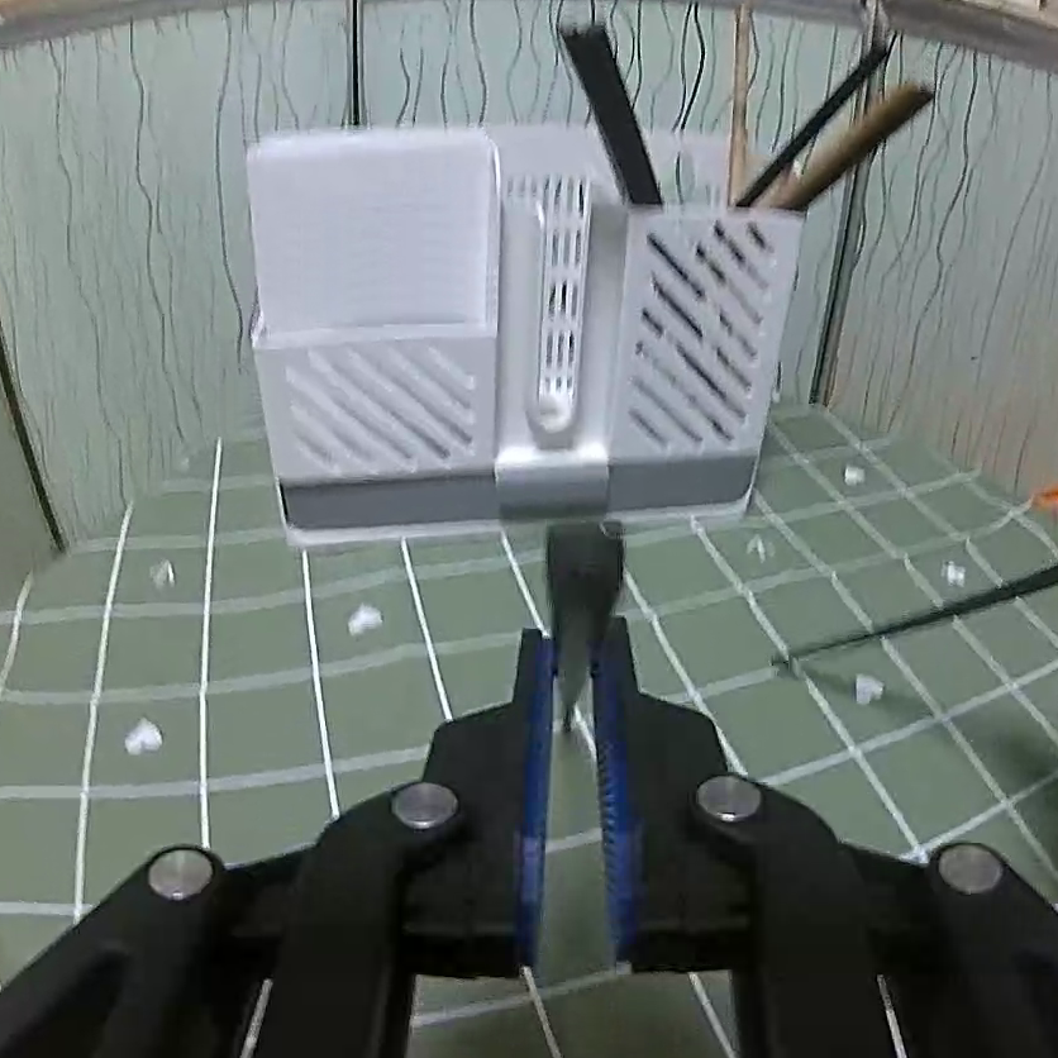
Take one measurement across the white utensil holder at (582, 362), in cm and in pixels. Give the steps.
Real size ≈ 19.0 cm
Edge pixels: (523, 129), (535, 520)
Size in the image = sqrt((535 - 523)^2 + (520 - 129)^2) = 391 px
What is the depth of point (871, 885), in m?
0.069
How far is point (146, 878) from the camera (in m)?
0.063
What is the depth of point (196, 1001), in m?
0.054
